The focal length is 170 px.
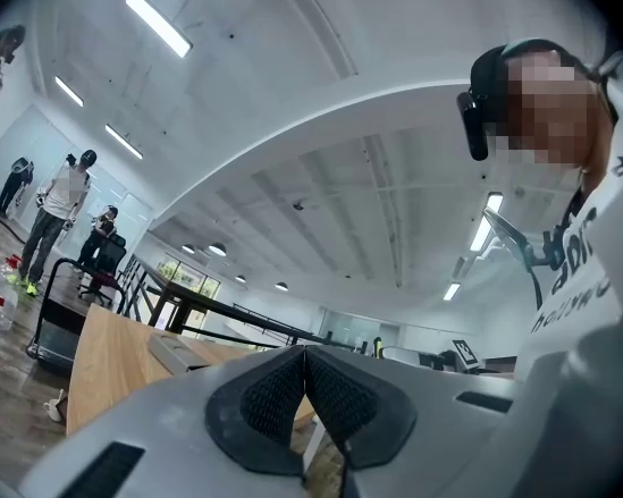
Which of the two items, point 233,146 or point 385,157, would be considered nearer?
point 385,157

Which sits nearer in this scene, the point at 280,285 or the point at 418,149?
the point at 418,149

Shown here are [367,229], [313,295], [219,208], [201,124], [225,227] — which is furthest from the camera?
[313,295]

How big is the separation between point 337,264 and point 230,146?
15.098 ft

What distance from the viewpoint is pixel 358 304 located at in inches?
229.35

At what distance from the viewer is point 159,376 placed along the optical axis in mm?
320

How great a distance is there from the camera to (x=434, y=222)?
9.638ft

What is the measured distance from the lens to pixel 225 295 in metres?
6.328

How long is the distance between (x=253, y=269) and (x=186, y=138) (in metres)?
5.263

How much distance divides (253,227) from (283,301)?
121.04 inches

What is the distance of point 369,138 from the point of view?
6.571 ft

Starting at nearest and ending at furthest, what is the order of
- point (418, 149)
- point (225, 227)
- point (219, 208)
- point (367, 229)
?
point (418, 149) → point (367, 229) → point (219, 208) → point (225, 227)

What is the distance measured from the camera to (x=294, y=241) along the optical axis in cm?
534.8

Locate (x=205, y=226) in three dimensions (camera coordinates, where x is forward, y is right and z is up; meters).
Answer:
(5.609, -3.828, 0.879)

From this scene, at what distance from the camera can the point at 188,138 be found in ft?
9.400

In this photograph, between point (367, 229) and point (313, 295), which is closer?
point (367, 229)

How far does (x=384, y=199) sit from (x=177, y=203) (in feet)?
11.985

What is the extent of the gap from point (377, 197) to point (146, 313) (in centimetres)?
789.0

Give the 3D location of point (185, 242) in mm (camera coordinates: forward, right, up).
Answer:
(5714, -4877, 332)

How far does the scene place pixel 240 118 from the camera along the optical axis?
2.366 meters

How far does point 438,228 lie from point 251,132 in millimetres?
3892

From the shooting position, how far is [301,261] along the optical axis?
6387 mm

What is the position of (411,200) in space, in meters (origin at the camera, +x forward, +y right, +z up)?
(2.727, 1.723, 0.857)
